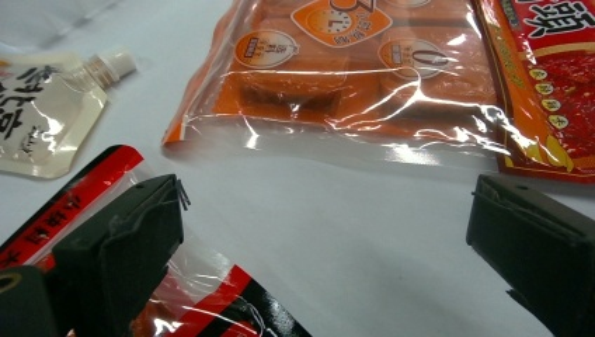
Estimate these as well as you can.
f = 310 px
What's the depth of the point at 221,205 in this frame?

The point at 221,205 is at a depth of 14.9 centimeters.

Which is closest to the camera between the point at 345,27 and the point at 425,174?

Of the point at 345,27 and the point at 425,174, the shallower in depth is the point at 425,174.

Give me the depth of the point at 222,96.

From the viewpoint of this photo, the point at 222,96 is 16.8 centimeters away.

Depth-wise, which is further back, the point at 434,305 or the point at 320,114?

Of the point at 434,305 and the point at 320,114, the one farther from the camera is the point at 320,114.

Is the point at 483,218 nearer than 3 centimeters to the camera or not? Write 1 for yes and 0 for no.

0

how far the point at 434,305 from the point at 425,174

The direct distance between the point at 434,305 and the point at 425,174 works out to 6.0 centimeters.

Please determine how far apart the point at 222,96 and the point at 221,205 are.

Measured in 3D, the distance from the point at 222,96 to the point at 221,205 is 6.1 centimeters.

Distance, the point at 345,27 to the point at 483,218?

The estimated distance from the point at 483,218 to the point at 345,27 is 13.9 centimeters.

